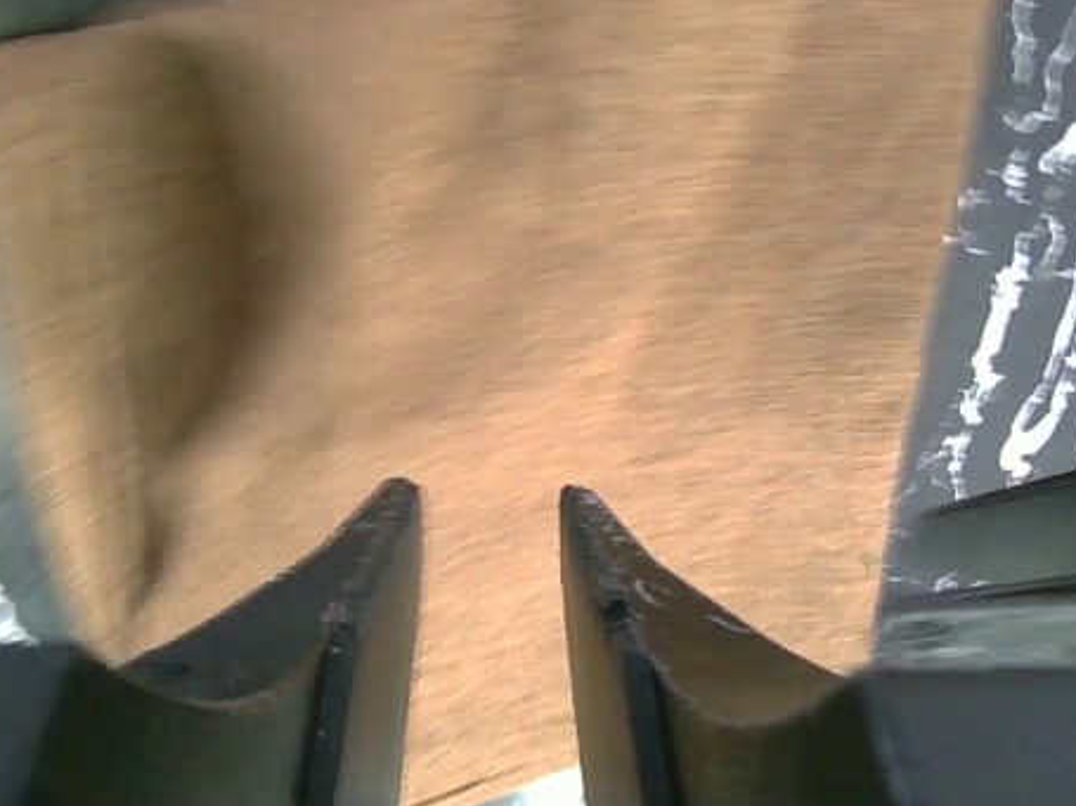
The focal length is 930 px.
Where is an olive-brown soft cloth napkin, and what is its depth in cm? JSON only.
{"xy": [528, 192], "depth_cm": 22.3}
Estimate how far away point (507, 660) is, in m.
0.278
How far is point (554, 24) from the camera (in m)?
0.208
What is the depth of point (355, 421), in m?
0.229
